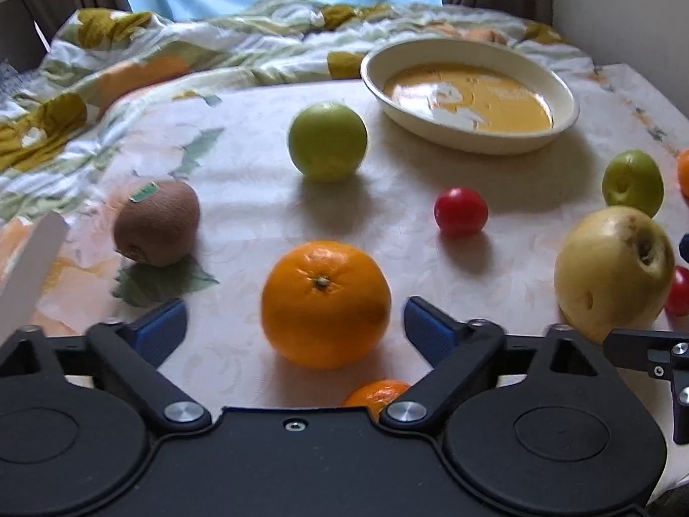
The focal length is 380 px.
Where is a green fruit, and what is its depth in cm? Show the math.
Position in the image: (327, 136)
Endpoints: (327, 102), (327, 182)
Span in the image = 182 − 102 = 80 px
Actual span ≈ 5.3 cm
Depth = focal length × actual span / span in the image = 380 × 5.3 / 80 = 25.2 cm
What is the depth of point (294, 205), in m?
0.25
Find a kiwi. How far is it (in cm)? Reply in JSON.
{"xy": [158, 221], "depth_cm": 20.3}
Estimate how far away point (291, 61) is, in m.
0.76
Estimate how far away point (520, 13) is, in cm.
115.2
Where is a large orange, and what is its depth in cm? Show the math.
Position in the image: (327, 296)
Endpoints: (261, 305), (390, 305)
Span in the image = 390 − 261 = 129 px
Actual span ≈ 5.4 cm
Depth = focal length × actual span / span in the image = 380 × 5.4 / 129 = 15.9 cm
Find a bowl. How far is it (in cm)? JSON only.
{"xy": [383, 63], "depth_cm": 33.6}
